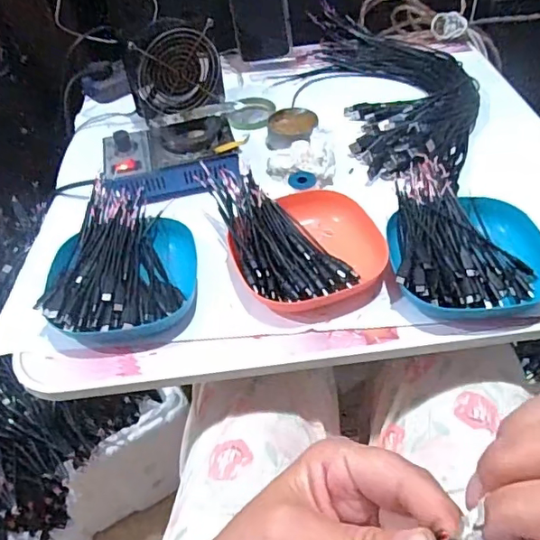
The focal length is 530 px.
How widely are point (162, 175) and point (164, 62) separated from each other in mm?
189

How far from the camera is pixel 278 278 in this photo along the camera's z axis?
0.47m

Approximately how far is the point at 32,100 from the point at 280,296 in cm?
60.1

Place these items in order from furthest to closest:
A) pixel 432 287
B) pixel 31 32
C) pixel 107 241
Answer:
1. pixel 31 32
2. pixel 107 241
3. pixel 432 287

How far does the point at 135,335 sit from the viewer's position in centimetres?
45.2

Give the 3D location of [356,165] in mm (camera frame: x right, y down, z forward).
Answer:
(101, -122, 613)

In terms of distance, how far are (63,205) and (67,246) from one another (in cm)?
12.4

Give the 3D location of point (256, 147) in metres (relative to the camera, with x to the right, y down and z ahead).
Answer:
(-0.018, -0.154, 0.661)

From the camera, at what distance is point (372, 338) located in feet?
1.48

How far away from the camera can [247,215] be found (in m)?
0.51

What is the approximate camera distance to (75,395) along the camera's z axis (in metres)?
0.43

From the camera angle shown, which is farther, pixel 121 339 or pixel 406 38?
pixel 406 38

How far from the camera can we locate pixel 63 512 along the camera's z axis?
76.6cm

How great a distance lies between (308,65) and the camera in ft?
2.57

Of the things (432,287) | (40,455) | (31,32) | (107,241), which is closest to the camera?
(432,287)

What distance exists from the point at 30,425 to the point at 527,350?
2.663ft

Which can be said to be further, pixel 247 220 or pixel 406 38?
pixel 406 38

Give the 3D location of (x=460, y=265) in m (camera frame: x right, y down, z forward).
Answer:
(0.166, -0.004, 0.460)

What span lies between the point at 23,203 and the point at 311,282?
650 mm

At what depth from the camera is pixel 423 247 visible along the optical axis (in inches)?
18.36

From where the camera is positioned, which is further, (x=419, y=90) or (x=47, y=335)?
(x=419, y=90)

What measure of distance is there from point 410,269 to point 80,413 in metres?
0.52

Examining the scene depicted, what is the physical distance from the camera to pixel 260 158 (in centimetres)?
64.5
